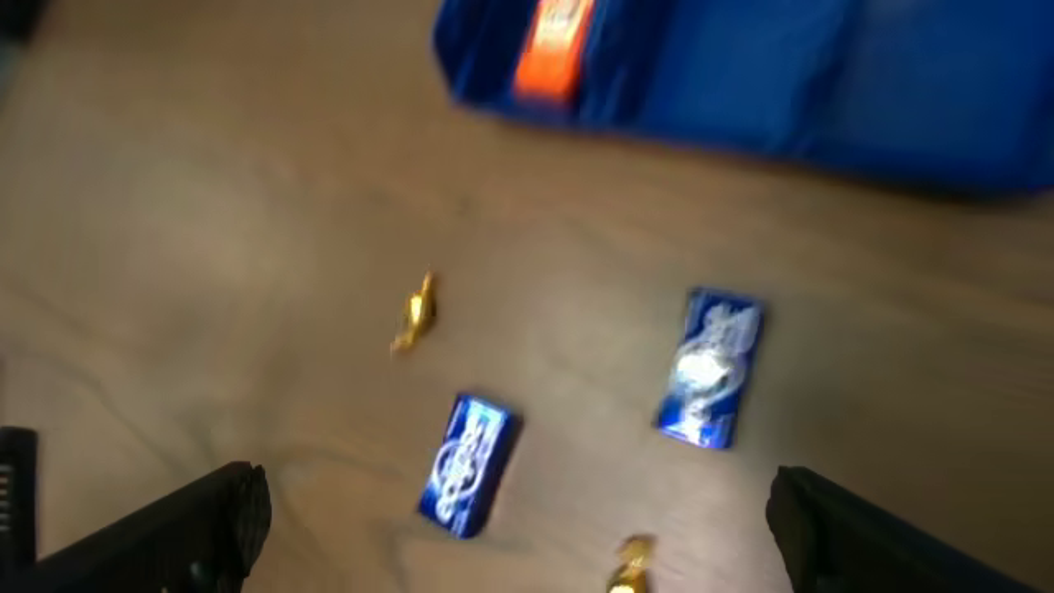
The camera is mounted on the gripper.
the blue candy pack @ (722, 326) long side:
3.0 in
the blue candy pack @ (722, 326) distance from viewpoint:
10.3 in
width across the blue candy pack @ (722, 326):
1.4 in
